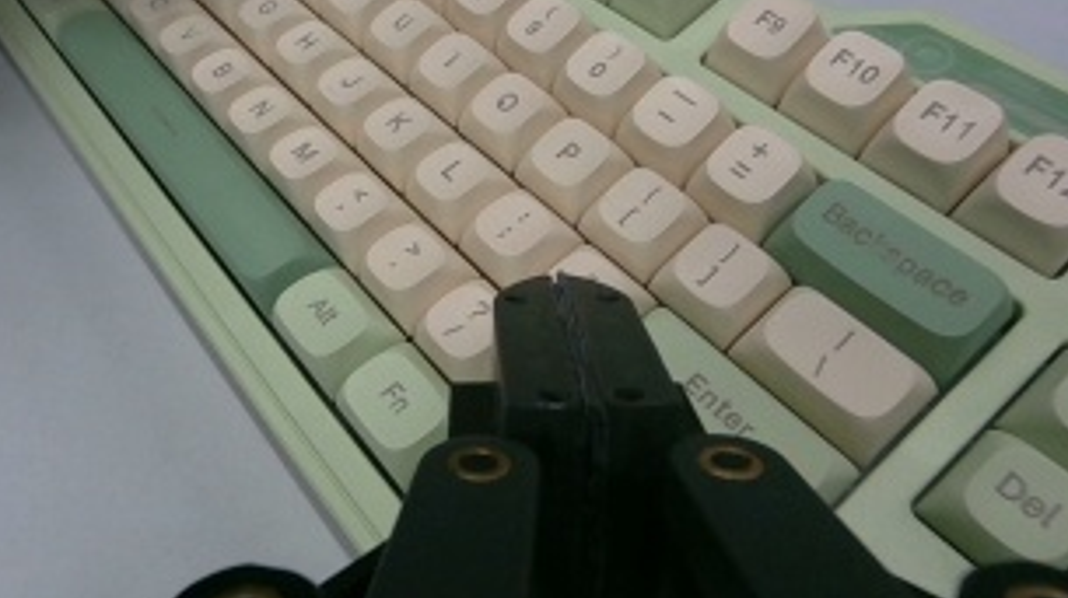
1. If the arm carries something sideways from the green space bar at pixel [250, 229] to the wide green key at pixel [852, 250], which direction does it move across the picture, left or right?
Right.
2. If the gripper were directly over the wide green key at pixel [852, 250] but should be over the green space bar, which way should it shift to correct the error, right or left?
Left.
